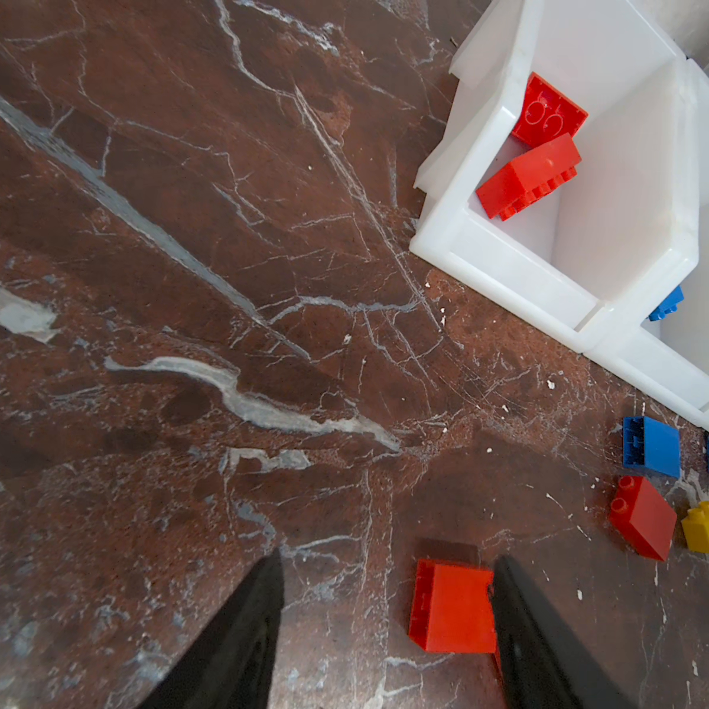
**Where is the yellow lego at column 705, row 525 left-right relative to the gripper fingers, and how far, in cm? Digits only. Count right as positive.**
22.2

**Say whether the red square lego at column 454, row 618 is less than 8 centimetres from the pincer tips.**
no

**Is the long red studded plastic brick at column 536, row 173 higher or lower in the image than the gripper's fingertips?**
higher

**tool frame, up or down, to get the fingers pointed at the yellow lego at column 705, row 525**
down

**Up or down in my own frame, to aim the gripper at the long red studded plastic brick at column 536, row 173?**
up

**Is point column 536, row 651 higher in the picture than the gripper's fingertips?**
no

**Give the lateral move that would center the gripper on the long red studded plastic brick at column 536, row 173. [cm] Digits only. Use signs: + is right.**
9.0

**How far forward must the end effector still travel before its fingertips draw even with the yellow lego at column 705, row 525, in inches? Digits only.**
5.2

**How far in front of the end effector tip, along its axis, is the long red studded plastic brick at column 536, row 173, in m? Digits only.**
0.188

